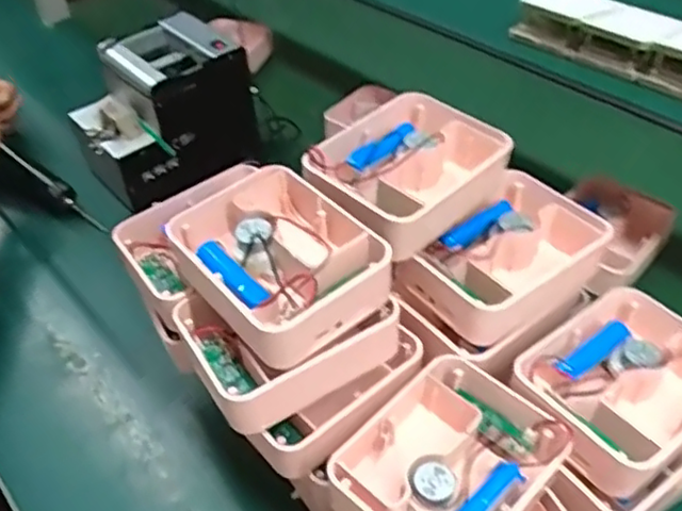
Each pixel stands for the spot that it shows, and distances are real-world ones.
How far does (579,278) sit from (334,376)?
7.48 inches

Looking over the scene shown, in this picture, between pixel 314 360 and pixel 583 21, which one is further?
pixel 583 21

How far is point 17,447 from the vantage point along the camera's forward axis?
1.867ft

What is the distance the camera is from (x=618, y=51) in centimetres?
96.6

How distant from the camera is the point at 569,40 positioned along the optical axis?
99.3 cm

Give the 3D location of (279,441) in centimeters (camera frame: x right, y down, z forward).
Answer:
(-3.9, 11.6, 42.1)

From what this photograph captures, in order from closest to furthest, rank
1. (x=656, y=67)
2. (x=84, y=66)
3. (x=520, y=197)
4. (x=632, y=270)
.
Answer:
1. (x=520, y=197)
2. (x=632, y=270)
3. (x=656, y=67)
4. (x=84, y=66)

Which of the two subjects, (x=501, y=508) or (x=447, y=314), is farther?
(x=447, y=314)

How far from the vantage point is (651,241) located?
0.69m

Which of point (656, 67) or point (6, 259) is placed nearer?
point (6, 259)

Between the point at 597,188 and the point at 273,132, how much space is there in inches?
14.61

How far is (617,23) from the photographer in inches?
38.48

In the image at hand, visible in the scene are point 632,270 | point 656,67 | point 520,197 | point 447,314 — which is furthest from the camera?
point 656,67

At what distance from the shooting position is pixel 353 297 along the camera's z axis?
40.4cm

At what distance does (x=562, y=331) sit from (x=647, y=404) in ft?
0.23

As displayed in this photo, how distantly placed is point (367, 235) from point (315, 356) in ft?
0.26

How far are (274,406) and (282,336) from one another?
0.05 m

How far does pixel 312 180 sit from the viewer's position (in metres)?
0.47

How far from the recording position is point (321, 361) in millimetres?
412

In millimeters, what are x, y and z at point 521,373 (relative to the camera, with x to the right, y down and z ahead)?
(114, 75, 445)

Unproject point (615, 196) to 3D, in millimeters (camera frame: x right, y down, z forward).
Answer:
(276, -60, 717)

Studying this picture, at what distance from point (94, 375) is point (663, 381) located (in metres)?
0.46

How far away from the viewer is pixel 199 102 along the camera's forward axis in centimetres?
73.3
